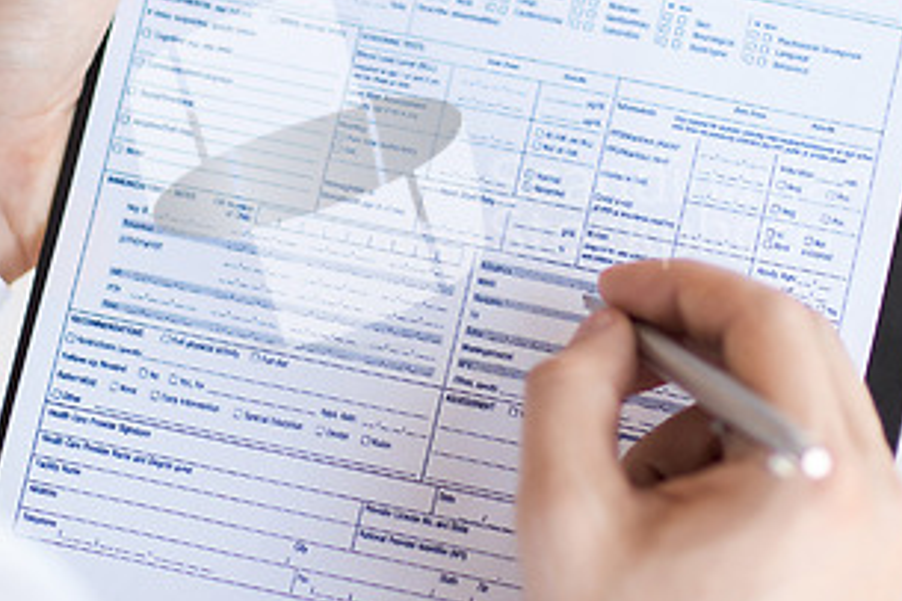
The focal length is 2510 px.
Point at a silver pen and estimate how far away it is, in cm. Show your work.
Position in the image: (728, 401)
Opposite edges: (587, 294), (826, 475)
Size in pixels = sqrt((826 - 587)^2 + (475 - 294)^2) = 300 px
Physical size ≈ 6.1 cm
Depth = focal length * physical size / size in pixels = 2510 * 6.1 / 300 = 51.0 cm
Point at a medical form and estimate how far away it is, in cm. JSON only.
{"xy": [462, 134], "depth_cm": 59.6}
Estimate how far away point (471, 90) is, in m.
0.597
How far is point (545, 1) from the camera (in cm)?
59.7
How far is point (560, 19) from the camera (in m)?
0.596
